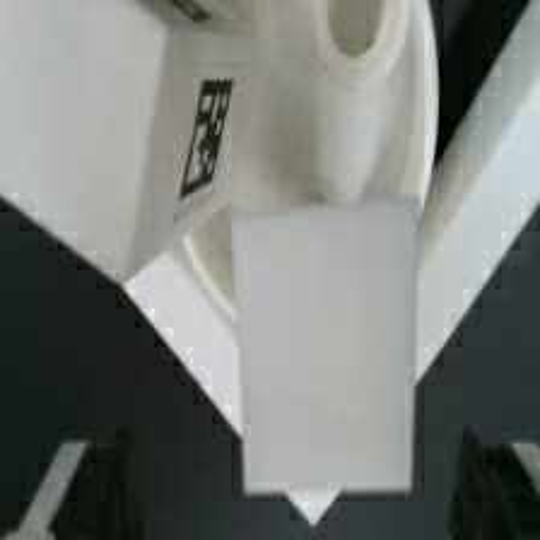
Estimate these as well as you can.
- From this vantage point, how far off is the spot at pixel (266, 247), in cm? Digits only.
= 7.5
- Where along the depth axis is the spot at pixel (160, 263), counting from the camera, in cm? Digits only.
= 15.4
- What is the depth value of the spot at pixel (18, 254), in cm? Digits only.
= 19.0
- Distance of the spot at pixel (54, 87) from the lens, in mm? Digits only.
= 81
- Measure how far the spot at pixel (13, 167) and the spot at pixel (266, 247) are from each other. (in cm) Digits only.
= 5.9
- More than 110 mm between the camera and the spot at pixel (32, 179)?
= No.
